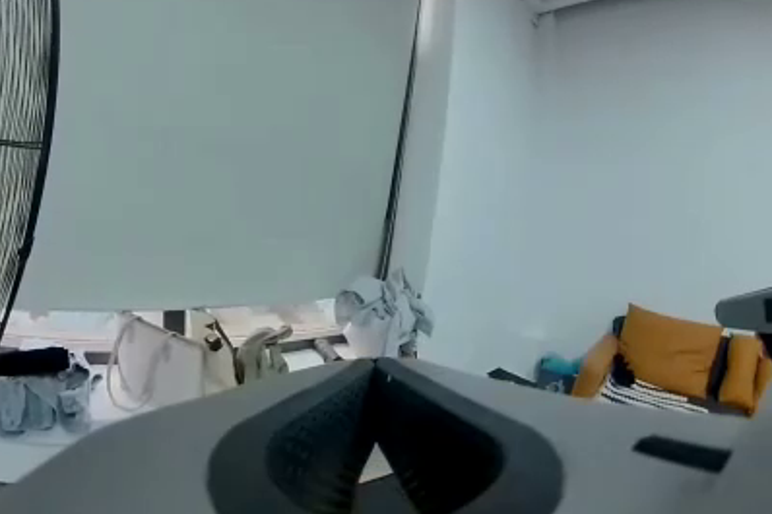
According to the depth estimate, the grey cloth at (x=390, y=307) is 1091 mm from the camera.
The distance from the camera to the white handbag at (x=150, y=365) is 644 mm.
